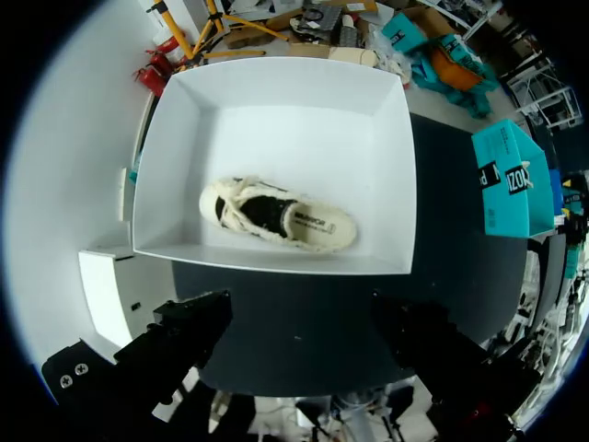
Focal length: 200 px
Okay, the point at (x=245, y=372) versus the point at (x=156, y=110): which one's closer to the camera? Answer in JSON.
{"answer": "point at (x=156, y=110)"}
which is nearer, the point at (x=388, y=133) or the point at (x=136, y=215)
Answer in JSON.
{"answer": "point at (x=136, y=215)"}
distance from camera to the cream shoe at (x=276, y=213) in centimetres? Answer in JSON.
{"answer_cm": 28.1}
